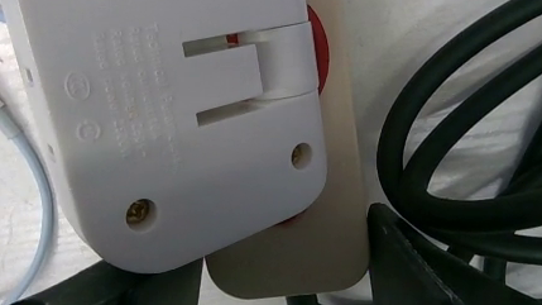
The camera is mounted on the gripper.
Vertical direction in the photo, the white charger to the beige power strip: down.
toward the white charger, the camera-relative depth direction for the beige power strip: closer
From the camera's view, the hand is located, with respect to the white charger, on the right.
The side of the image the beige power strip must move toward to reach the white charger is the left.
